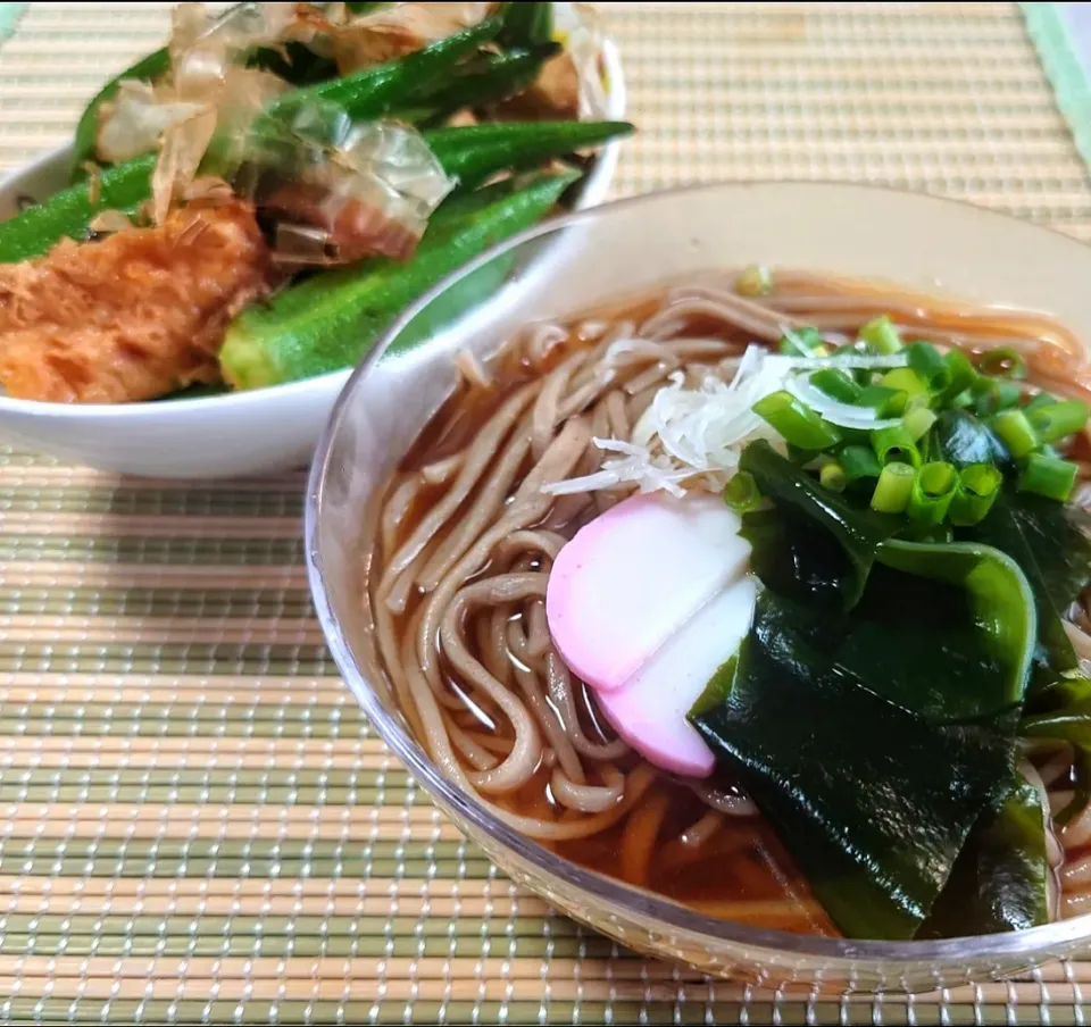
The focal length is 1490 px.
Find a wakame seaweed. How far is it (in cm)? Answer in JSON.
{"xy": [873, 701], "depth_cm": 26.1}
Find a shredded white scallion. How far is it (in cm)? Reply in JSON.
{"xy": [713, 420], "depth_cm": 29.8}
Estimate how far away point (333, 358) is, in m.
0.328
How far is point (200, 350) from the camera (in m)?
0.322
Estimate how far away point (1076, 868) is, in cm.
26.3
